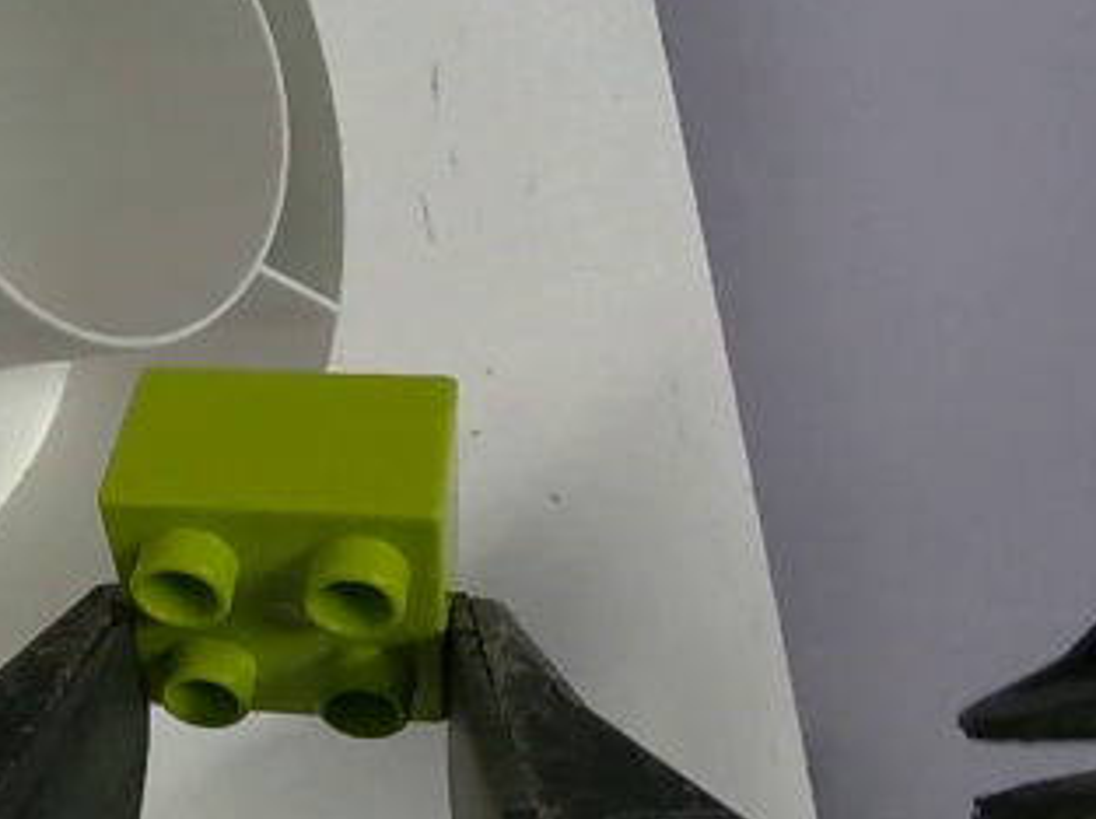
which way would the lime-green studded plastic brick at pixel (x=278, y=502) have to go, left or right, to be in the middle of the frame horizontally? right
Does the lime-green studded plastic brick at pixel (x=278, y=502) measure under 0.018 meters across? nope
